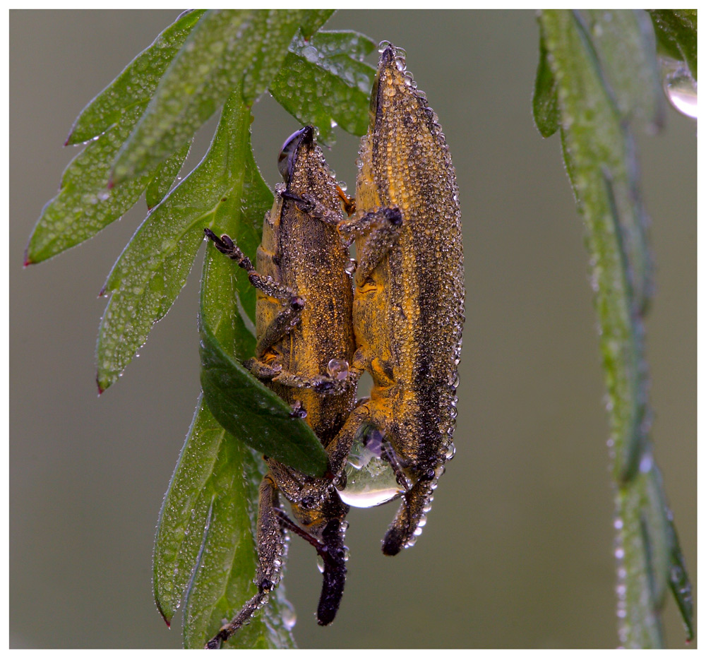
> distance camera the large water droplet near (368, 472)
28 millimeters
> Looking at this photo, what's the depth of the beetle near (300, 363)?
29 millimeters
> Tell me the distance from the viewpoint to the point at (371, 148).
29 millimeters
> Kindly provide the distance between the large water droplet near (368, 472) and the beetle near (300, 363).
4 millimeters
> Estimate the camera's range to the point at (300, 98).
29 millimeters
